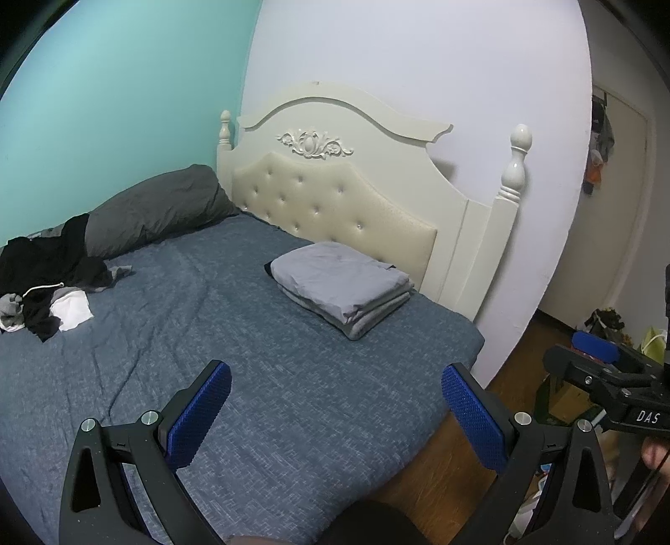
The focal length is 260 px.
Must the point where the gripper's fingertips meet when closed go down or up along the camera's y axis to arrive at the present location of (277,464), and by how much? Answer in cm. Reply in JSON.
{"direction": "down", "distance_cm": 25.2}

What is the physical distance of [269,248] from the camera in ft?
3.127

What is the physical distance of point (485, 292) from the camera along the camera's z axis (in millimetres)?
640

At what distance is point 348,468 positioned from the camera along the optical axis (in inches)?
12.69

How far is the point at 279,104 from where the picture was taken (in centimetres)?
86.2

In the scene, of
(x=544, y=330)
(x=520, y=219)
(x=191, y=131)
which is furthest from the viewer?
(x=544, y=330)

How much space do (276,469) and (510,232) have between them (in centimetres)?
72.6

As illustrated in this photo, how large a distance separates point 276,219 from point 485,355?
101.4 centimetres

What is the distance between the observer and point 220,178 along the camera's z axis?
1.332 m

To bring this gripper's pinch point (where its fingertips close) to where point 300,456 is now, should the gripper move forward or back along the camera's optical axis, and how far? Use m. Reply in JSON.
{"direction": "forward", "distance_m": 0.205}

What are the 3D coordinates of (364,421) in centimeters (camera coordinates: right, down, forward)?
(4.9, 25.1, 40.4)

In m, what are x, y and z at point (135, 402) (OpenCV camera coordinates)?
(-0.406, 0.245, 0.350)

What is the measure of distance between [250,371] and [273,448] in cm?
18.4

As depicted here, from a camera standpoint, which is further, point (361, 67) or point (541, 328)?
point (541, 328)

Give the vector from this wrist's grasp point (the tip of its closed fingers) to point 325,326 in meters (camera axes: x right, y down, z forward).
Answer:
(-0.029, 0.079, 0.495)

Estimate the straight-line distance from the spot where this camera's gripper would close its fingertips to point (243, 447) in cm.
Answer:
34.9

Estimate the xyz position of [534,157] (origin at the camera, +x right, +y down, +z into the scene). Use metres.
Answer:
(0.520, -0.326, 0.465)

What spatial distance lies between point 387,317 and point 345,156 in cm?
53.7

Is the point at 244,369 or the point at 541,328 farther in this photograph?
the point at 541,328

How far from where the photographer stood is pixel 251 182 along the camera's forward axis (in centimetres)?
113.9

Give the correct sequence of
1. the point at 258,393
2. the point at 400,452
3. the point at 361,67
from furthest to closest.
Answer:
the point at 361,67 → the point at 258,393 → the point at 400,452

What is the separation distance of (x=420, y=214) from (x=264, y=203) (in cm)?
73.7

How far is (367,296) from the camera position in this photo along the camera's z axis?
1.876 ft

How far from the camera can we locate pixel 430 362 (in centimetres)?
53.0

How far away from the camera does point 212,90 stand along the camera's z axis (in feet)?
3.350

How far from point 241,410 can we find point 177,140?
1.380m

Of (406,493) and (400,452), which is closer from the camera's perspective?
(400,452)
